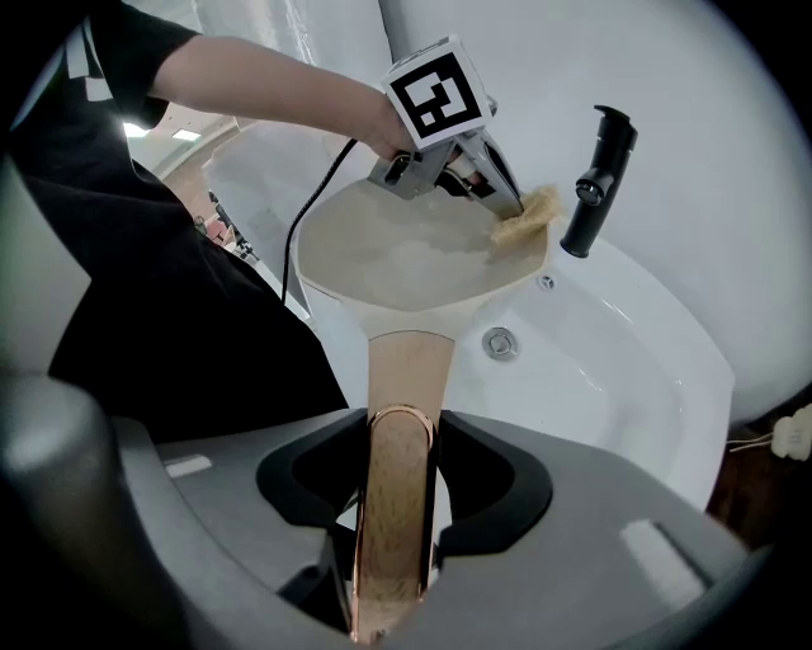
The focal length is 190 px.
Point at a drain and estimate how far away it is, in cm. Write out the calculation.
Position in the image: (501, 339)
Endpoints: (487, 332), (513, 358)
Size in the image = sqrt((513 - 487)**2 + (358 - 332)**2) = 37 px
Physical size ~ 5.5 cm
Distance = focal length * physical size / size in the image = 190 * 5.5 / 37 = 28.2 cm
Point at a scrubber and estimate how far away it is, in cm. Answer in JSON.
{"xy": [529, 217], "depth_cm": 17.2}
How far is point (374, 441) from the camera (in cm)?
8.2
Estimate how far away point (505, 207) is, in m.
0.180
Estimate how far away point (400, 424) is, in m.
0.088
